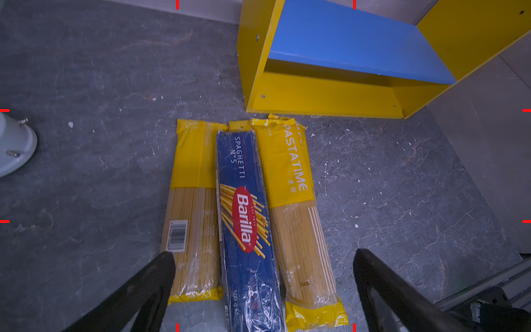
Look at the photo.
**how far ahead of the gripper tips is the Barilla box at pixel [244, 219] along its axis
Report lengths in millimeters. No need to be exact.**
134

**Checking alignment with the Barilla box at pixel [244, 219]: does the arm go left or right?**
left

